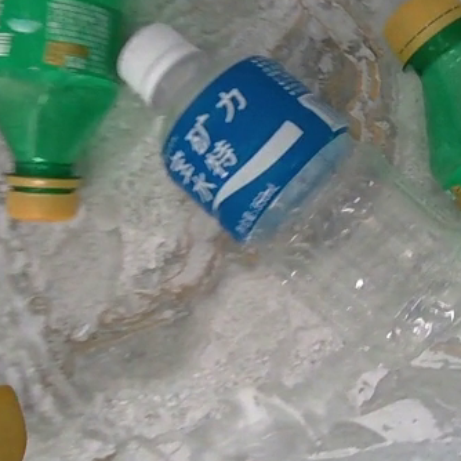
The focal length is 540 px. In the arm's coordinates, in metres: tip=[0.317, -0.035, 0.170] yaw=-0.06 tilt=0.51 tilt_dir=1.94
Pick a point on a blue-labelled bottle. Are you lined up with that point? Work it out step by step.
Blue-labelled bottle: pixel (280, 182)
Spot straight below the gripper: (364, 287)
Gap right in the image ≈ -0.023 m
Gap up in the image ≈ 0.044 m
Image right, in the arm's axes = (cos(yaw), sin(yaw)) = (cos(-0.06), sin(-0.06)) = (0.998, -0.060)
Image up, in the arm's axes = (-sin(yaw), cos(yaw)) = (0.060, 0.998)
Move = gap right · image right + gap up · image up = -0.023 · (0.998, -0.060) + 0.044 · (0.060, 0.998) = (-0.020, 0.045) m
Target = tip + move = (0.317, -0.035) + (-0.020, 0.045) = (0.297, 0.010) m
Length of the move = √((-0.020)² + 0.045²) = 0.049 m
Lined up (within 0.02 m)? 0.049 ≥ 0.02, so no
